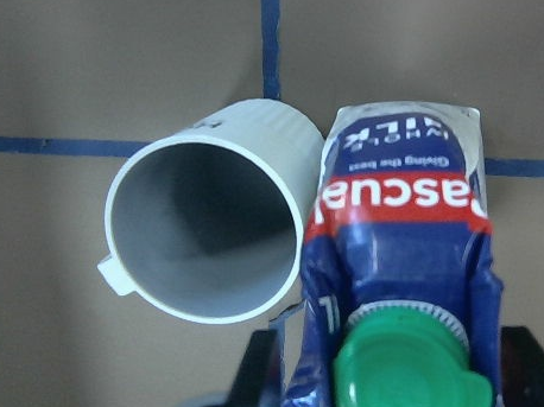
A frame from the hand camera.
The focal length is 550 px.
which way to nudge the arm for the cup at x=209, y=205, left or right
Left
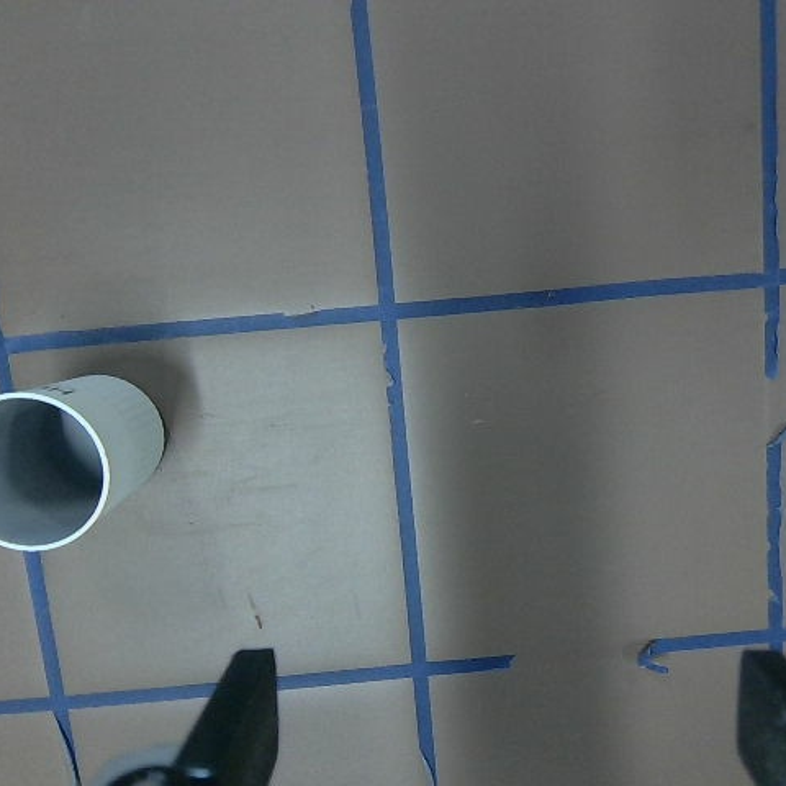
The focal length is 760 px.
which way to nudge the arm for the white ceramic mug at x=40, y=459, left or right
Left
